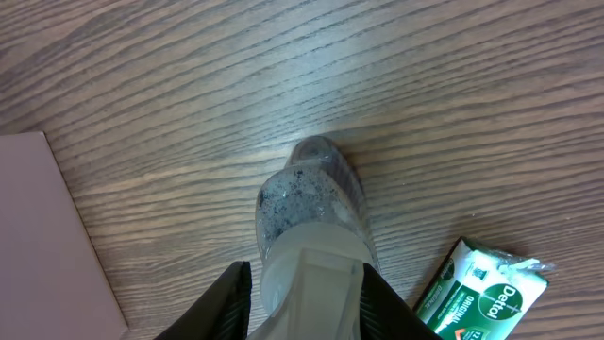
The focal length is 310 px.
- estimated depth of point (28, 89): 235 mm
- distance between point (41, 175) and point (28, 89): 68 mm
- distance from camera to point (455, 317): 210 mm
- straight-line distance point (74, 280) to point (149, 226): 68 mm
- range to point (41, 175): 231 mm
